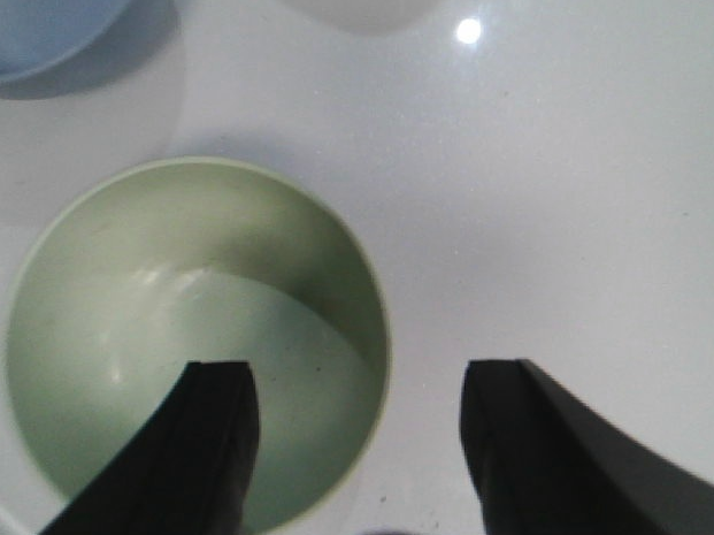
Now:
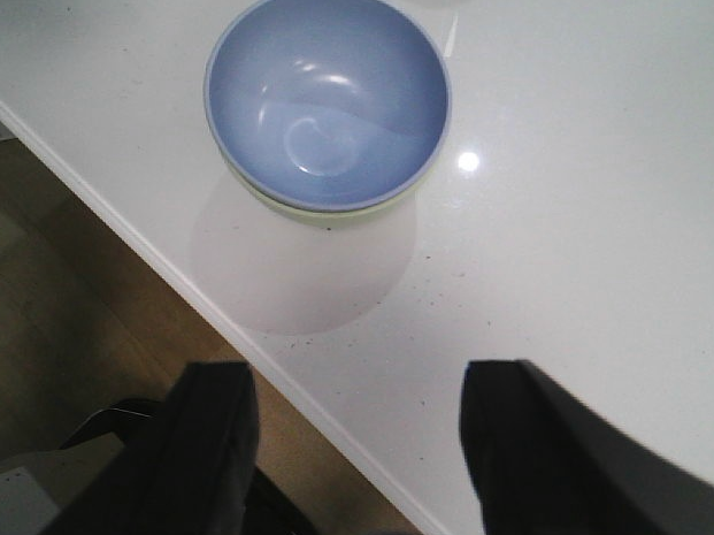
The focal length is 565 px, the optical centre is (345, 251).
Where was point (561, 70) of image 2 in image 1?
[585, 137]
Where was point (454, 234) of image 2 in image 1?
[421, 461]
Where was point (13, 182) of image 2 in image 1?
out of view
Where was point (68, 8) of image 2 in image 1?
out of view
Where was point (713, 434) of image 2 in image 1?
out of view
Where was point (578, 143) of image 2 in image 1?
[615, 277]
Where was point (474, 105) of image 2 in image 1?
[443, 218]
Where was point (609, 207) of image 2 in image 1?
[665, 394]
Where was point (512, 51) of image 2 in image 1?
[503, 105]
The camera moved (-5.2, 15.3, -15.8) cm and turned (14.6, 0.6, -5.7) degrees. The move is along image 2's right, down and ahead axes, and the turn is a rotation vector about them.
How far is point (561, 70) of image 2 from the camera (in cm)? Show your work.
Same point in image 1: (585, 137)
Lens distortion: small
Corrected for the turn = (585, 137) rotated by (-14.6, -0.6, 5.7) degrees = (578, 306)
Shift in y = 306 - 70 = 236 px
Pixels from centre = 306 - 251 = 55 px
Depth = (focal length × move down - pixels from centre × move ahead) / shift = (565 × 15.3 - 55 × (-15.8)) / 236 = (8644.5 - (-869)) / 236 = 9513.5 / 236 = 40.3 cm
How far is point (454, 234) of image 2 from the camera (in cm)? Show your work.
Same point in image 1: (421, 461)
Lens distortion: small
Corrected for the turn = (421, 461) rotated by (-14.6, -0.6, 5.7) degrees = (393, 654)
Shift in y = 654 - 234 = 420 px
Pixels from centre = 654 - 251 = 403 px
Depth = (focal length × move down - pixels from centre × move ahead) / shift = (565 × 15.3 - 403 × (-15.8)) / 420 = (8644.5 - (-6367.4)) / 420 = 15011.9 / 420 = 35.7 cm
